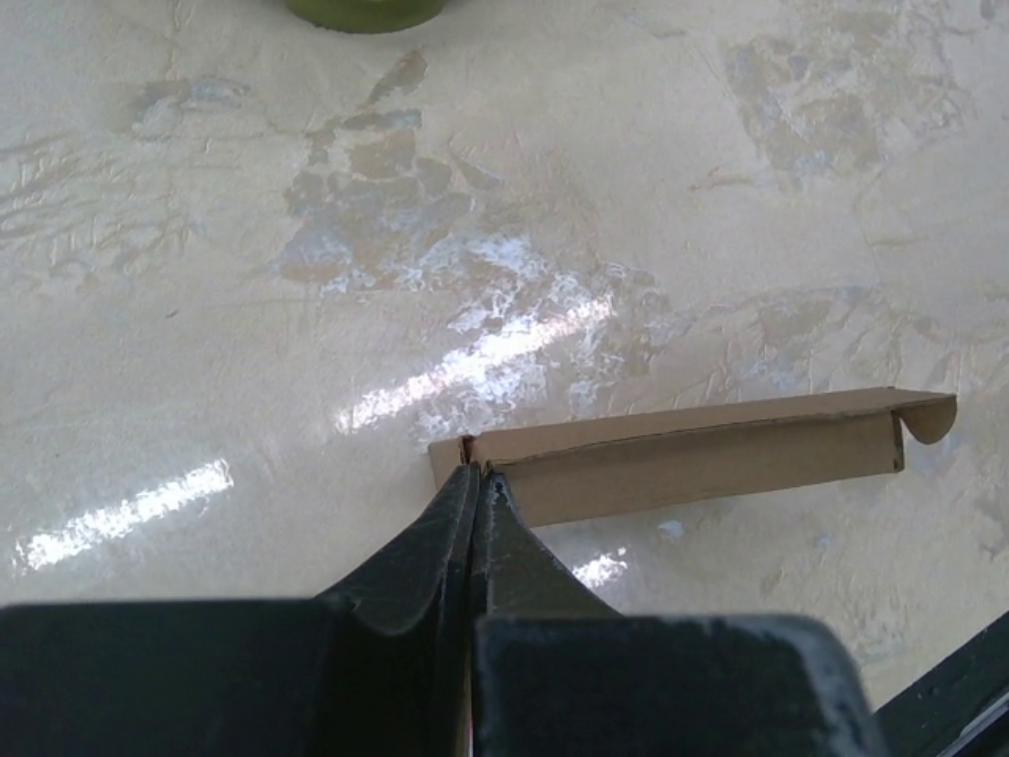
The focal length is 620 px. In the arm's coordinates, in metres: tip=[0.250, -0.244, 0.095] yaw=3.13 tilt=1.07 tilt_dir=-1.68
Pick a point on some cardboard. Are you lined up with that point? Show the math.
Cardboard: at (607, 466)
Where the gripper would land if lowered straight down: (447, 496)
Gap right in the picture: about 0.033 m
Gap up in the picture: about 0.005 m
Picture right, in the arm's axes = (cos(yaw), sin(yaw)) = (cos(3.13), sin(3.13)) = (-1.000, 0.012)
Picture up, in the arm's axes = (-sin(yaw), cos(yaw)) = (-0.012, -1.000)
Move = gap right * picture right + gap up * picture up = 0.033 * (-1.000, 0.012) + 0.005 * (-0.012, -1.000) = (-0.033, -0.005) m
Goal = tip + move = (0.250, -0.244) + (-0.033, -0.005) = (0.217, -0.249) m
Length of the move = sqrt((-0.033)^2 + (-0.005)^2) = 0.033 m
Lined up (within 0.02 m)? 0.033 >= 0.02, so no
